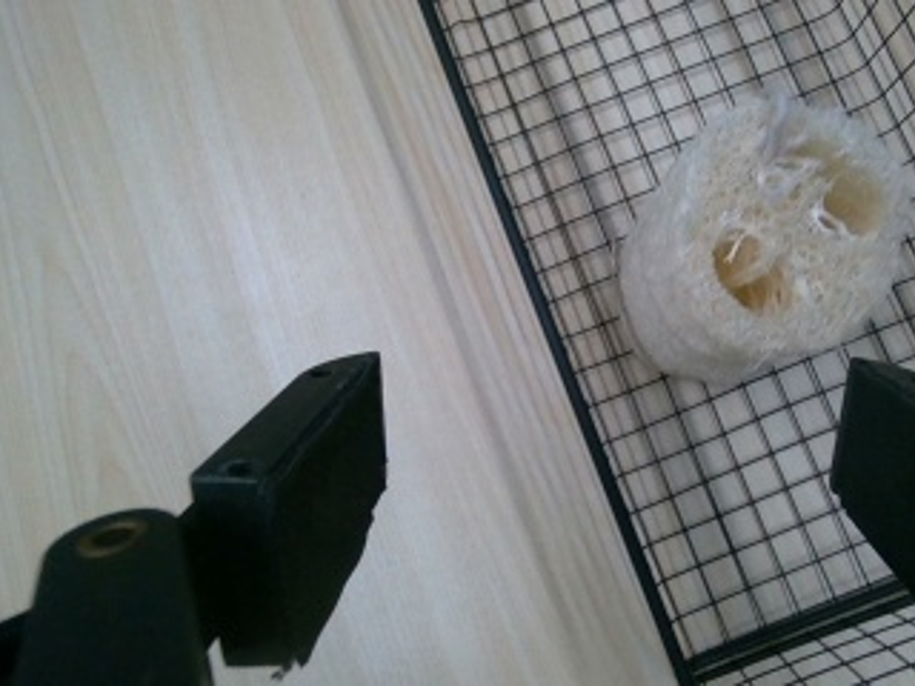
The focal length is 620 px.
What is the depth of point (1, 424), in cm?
23.2
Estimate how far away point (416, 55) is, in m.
0.244
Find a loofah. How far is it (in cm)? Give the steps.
Position in the image: (764, 238)
Edges: (669, 169), (860, 329)
Size in the image = sqrt((860 - 669)**2 + (329 - 169)**2) = 249 px
Real size ~ 6.0 cm
Depth = focal length * real size / size in the image = 620 * 6.0 / 249 = 14.9 cm
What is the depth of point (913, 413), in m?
0.079
